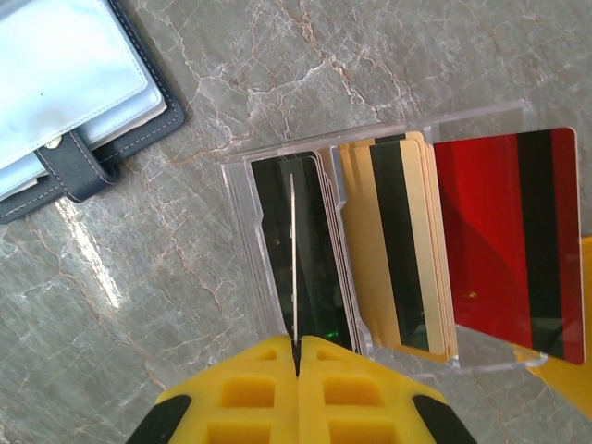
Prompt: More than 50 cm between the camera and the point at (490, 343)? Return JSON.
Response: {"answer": false}

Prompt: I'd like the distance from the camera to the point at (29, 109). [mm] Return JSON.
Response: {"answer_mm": 156}

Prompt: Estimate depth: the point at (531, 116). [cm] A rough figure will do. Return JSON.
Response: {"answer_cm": 19}

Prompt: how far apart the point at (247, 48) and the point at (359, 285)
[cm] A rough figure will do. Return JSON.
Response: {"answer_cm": 12}

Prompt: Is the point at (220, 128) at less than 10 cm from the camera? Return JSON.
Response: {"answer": false}

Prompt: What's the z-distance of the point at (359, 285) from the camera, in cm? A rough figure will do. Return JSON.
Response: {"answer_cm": 15}

